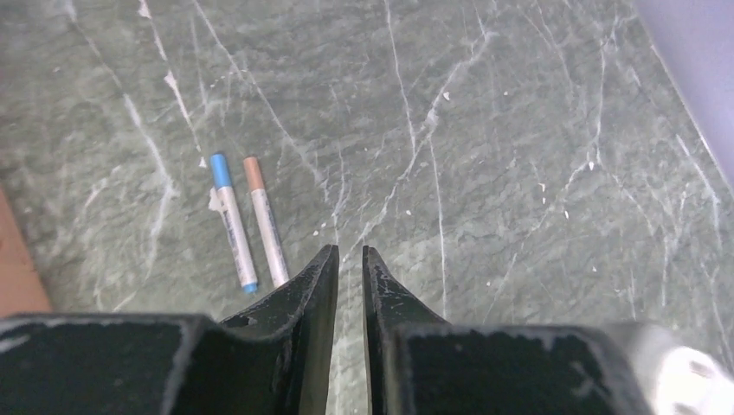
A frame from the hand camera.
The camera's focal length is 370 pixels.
From the lens, the surface at (300, 42) is about 37.8 centimetres away.
The real-world distance between the blue cap at (220, 170) and the orange-pink cap at (253, 172) is approximately 2.8 centimetres.
Looking at the surface at (537, 58) and the surface at (281, 276), the camera sits closer to the surface at (281, 276).
The estimated depth of the blue cap at (220, 170) from the camera is 32.3 centimetres.
The distance from the camera to the orange-pink cap at (253, 172) is 33.3 centimetres.
In camera coordinates, the surface at (402, 203) has a depth of 36.9 centimetres.
